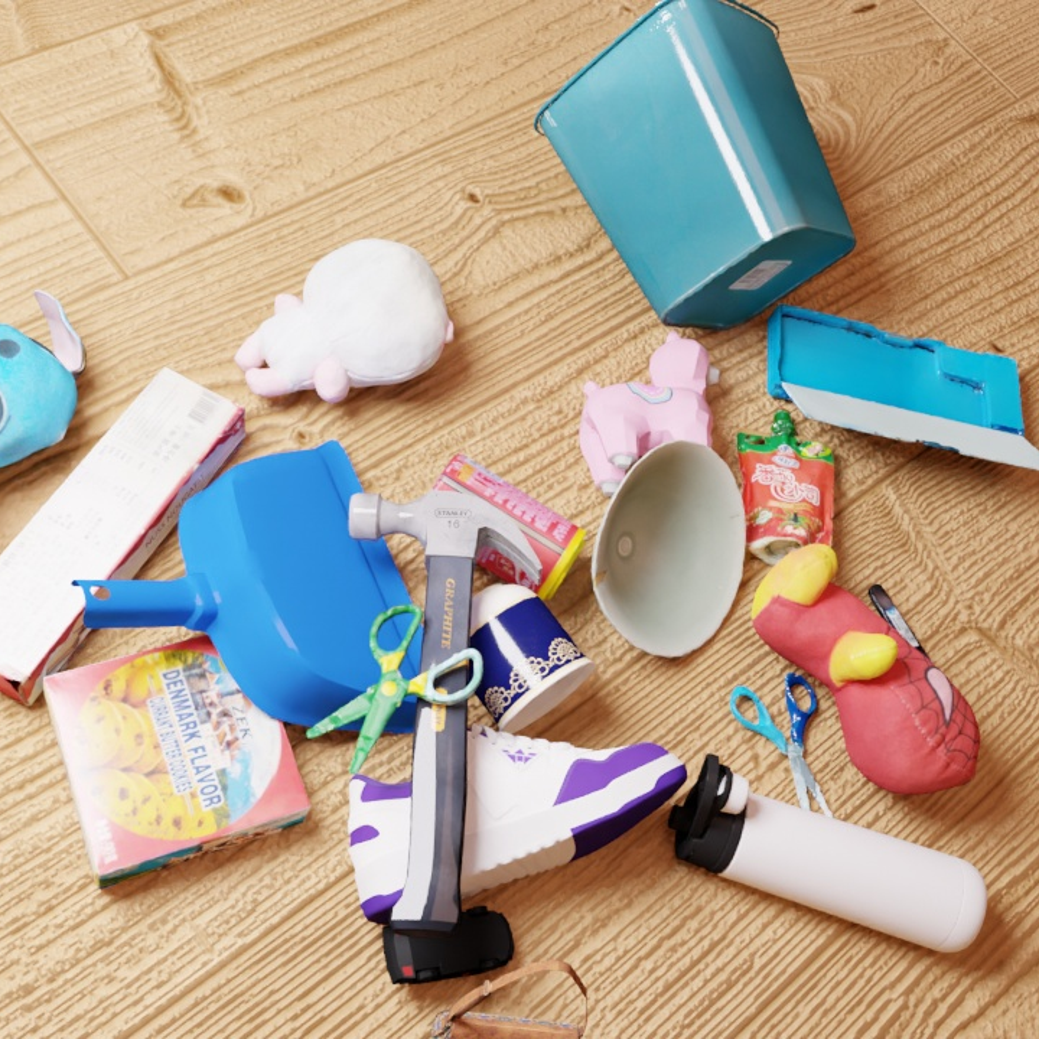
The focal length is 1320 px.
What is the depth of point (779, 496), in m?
1.116
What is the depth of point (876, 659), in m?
0.971
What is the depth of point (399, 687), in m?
0.860
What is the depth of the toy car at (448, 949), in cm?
88.6
